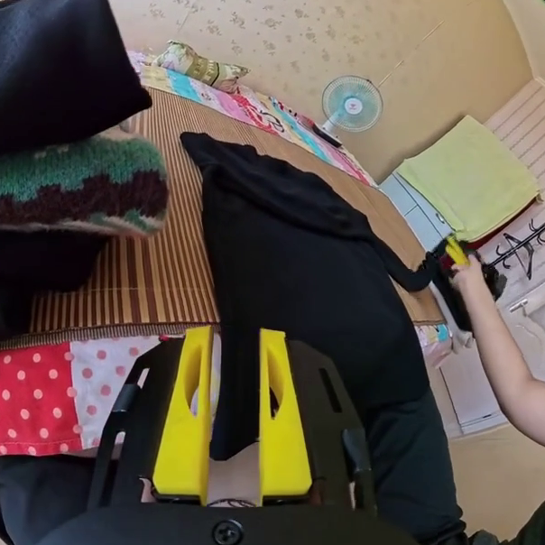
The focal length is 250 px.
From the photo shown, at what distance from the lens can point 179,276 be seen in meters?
0.357

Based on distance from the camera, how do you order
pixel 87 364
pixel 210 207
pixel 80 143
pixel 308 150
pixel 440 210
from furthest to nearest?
pixel 440 210 > pixel 308 150 > pixel 210 207 > pixel 87 364 > pixel 80 143

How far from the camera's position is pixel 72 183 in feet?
0.445

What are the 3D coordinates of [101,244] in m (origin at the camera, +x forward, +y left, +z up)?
(0.239, 0.181, 0.040)

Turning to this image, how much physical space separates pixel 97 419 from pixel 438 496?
0.723m

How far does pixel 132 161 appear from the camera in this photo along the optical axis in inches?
6.23

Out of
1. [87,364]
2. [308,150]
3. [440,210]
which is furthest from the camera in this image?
[440,210]

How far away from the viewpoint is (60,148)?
0.422ft

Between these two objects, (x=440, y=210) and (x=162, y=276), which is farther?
(x=440, y=210)

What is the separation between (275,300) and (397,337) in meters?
0.388

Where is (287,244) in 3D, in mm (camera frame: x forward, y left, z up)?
(581, -34, 64)

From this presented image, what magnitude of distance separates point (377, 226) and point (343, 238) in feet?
1.783

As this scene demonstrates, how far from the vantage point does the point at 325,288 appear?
56.5 cm

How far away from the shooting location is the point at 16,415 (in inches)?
5.59

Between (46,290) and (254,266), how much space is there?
1.112ft

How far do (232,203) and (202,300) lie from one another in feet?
0.891

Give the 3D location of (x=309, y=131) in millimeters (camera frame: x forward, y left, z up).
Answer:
(1840, -296, 1081)

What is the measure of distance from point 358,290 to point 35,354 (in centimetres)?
66.3

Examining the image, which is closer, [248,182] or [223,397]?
[223,397]

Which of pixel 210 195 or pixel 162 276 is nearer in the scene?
pixel 162 276

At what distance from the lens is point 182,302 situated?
33.0 cm

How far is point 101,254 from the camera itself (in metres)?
0.308

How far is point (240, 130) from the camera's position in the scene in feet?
3.378
